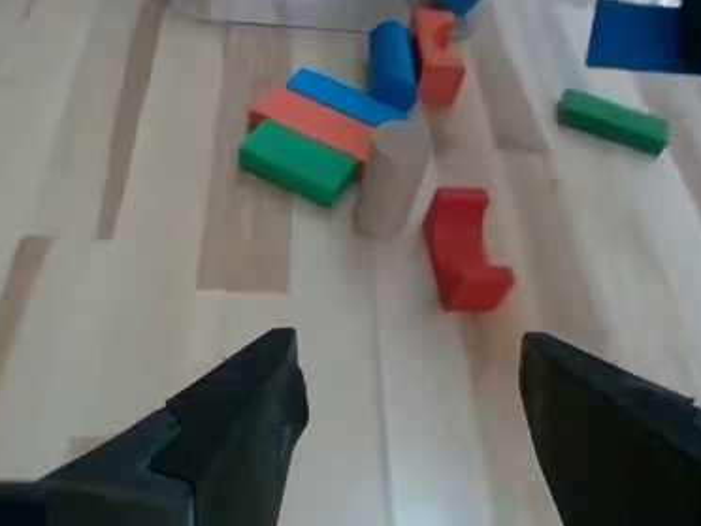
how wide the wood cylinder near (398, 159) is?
About 2.7cm.
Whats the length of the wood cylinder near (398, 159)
About 6.6cm.
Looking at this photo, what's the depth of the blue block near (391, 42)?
About 39.9cm.
